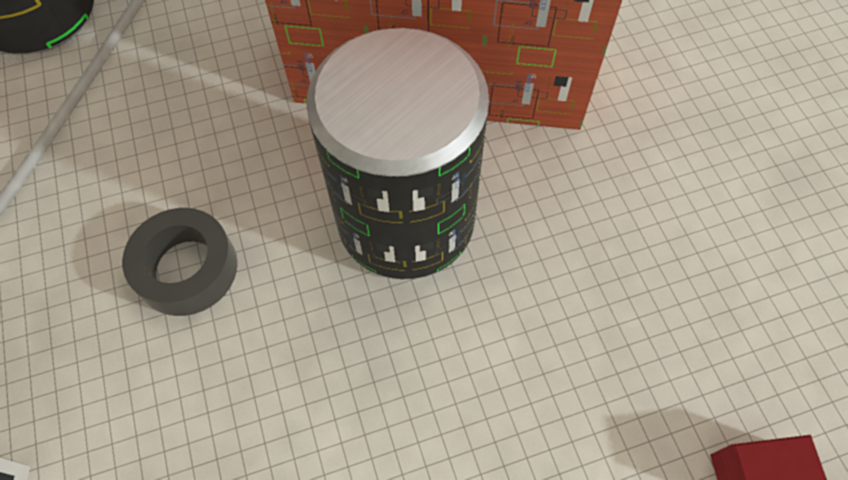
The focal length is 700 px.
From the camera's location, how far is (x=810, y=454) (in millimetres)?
294

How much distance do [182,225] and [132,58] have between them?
140 millimetres

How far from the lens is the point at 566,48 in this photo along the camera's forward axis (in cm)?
34.5

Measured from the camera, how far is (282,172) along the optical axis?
1.288 ft

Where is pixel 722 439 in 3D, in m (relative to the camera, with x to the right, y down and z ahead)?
(0.139, 0.093, 0.325)

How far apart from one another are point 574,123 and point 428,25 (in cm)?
10.7

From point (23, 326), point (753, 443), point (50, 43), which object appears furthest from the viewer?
point (50, 43)

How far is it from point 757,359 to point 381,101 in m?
0.22

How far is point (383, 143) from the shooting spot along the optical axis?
0.27 meters

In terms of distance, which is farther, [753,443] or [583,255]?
[583,255]

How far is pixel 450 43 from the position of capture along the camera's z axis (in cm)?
29.0

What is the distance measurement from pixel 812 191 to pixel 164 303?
0.35 meters

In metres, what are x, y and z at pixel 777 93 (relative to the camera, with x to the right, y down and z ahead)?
(0.210, -0.087, 0.414)

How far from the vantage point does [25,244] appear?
374 millimetres

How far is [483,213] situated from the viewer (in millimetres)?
380

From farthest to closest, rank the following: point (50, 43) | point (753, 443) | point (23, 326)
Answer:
point (50, 43) > point (23, 326) > point (753, 443)

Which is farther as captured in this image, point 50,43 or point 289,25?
point 50,43

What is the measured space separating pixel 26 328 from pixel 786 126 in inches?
16.86

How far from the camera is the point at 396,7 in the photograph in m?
0.34

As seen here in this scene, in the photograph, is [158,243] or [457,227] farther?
[158,243]

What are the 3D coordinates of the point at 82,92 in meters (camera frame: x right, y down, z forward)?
(-0.203, -0.088, 0.414)

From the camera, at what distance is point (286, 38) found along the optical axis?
1.194 feet

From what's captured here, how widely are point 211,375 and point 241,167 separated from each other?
120 mm
